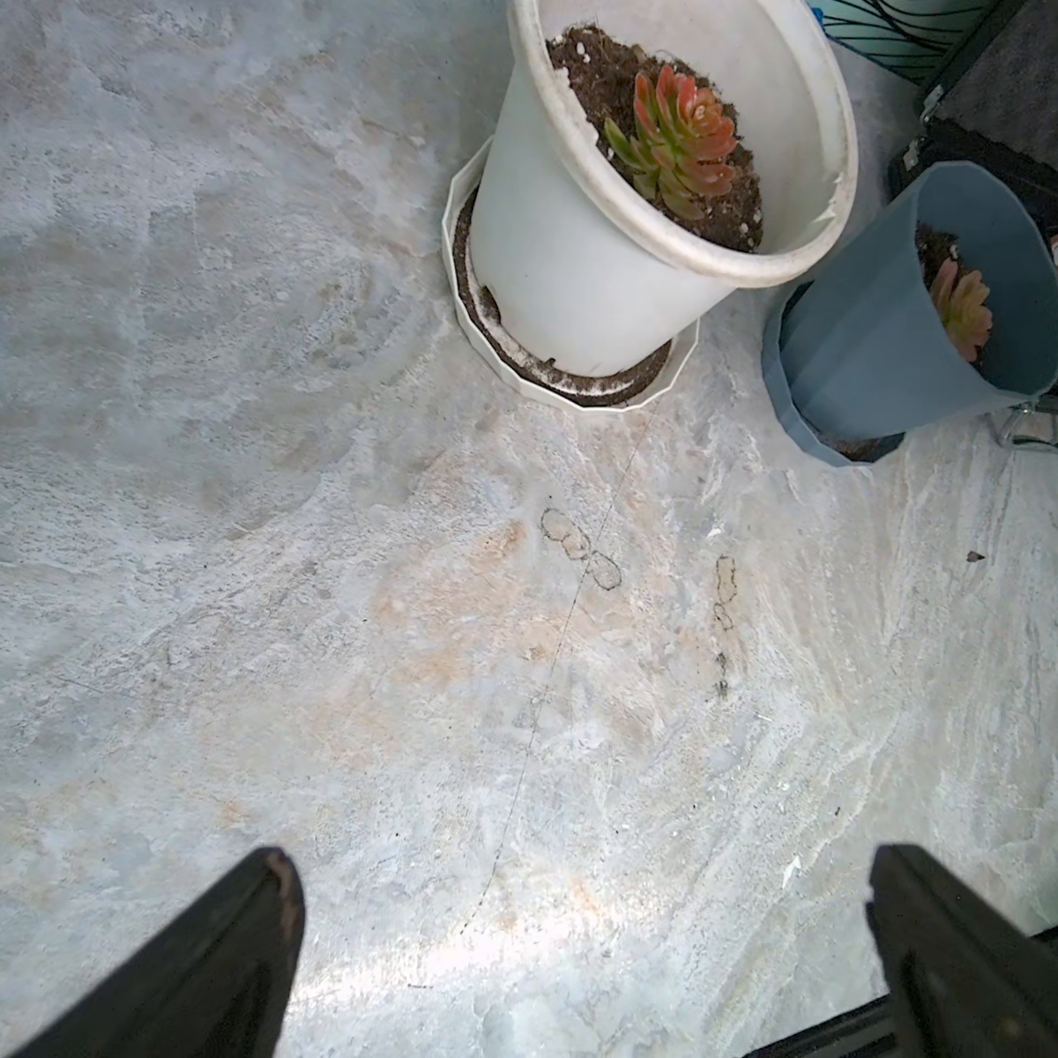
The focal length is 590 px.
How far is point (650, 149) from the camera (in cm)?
26.5
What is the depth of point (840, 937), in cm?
37.7
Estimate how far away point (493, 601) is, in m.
0.32
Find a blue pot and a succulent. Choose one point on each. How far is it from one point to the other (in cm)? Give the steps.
Blue pot: at (875, 368), depth ~ 35.8 cm
Succulent: at (681, 145), depth ~ 26.7 cm
Gap in the image plane ~ 15.0 cm
Depth gap = 35.8 - 26.7 = 9.1 cm
Distance = sqrt(gap in the image plane**2 + depth gap**2) = sqrt(15.0**2 + 9.1**2) = 17.5 cm
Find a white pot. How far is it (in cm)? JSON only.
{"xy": [599, 277], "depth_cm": 25.9}
